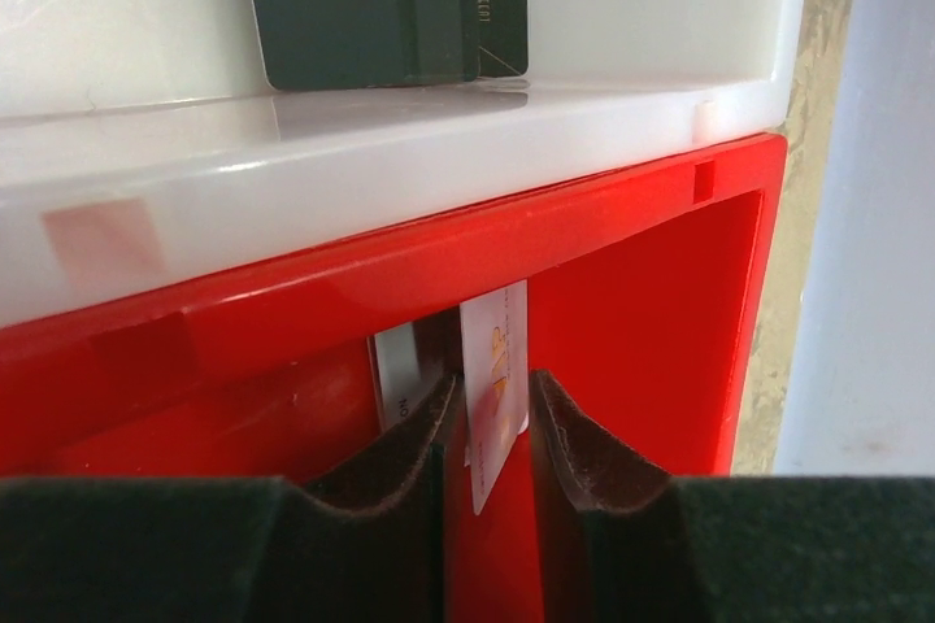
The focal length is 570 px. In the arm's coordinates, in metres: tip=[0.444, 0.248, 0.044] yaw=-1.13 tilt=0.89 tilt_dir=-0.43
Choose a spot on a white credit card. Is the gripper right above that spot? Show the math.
White credit card: at (494, 314)
Spot straight below the gripper: (492, 376)
Error right in the picture ≈ 0.002 m
Error up in the picture ≈ 0.016 m
Picture right, in the arm's axes = (cos(yaw), sin(yaw)) = (cos(-1.13), sin(-1.13)) = (0.427, -0.904)
Picture up, in the arm's axes = (-sin(yaw), cos(yaw)) = (0.904, 0.427)
Move = error right × picture right + error up × picture up = 0.002 × (0.427, -0.904) + 0.016 × (0.904, 0.427) = (0.015, 0.005) m
New position = tip + move = (0.444, 0.248) + (0.015, 0.005) = (0.459, 0.253) m
Length of the move = √(0.015² + 0.005²) = 0.016 m
Lined up (within 0.02 m)? 0.016 < 0.02, so yes
